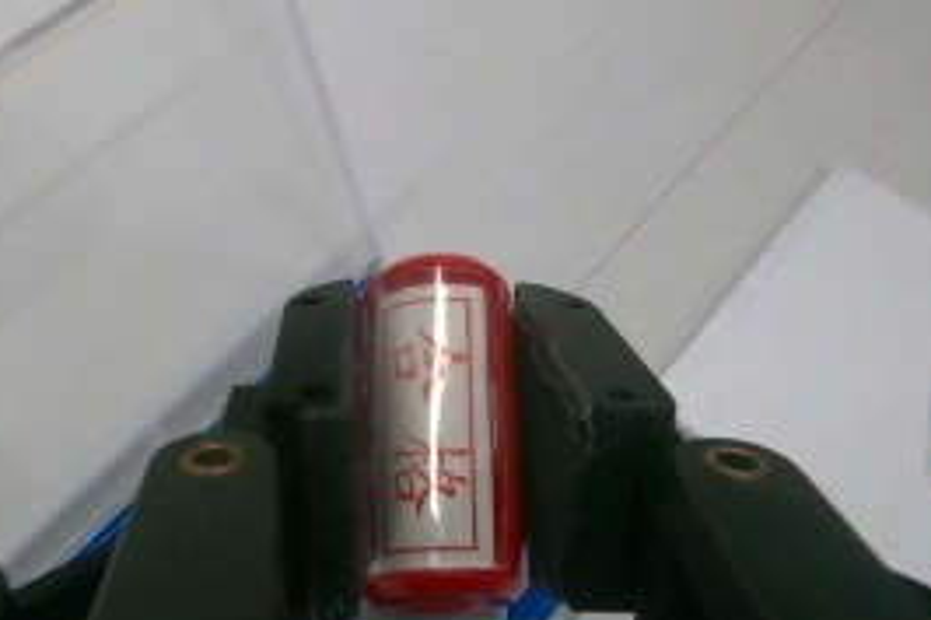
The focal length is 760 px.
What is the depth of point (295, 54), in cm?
23.9
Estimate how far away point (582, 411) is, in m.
0.084
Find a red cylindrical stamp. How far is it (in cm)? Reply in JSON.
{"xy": [435, 436], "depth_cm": 10.2}
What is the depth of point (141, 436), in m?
0.185
